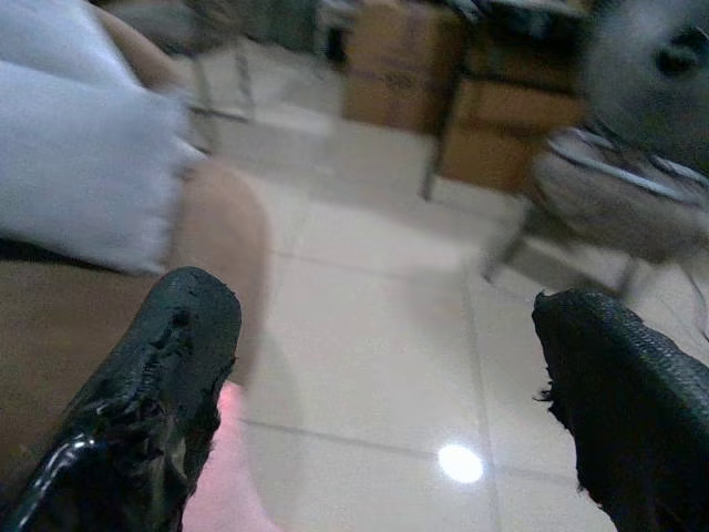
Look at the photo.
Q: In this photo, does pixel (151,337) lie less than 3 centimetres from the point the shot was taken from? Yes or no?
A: No
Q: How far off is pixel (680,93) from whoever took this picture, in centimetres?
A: Around 100.1 centimetres
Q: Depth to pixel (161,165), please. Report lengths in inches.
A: Around 23.6 inches
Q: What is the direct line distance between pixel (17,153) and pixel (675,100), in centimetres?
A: Around 124.7 centimetres
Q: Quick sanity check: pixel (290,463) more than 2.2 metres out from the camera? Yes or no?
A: No
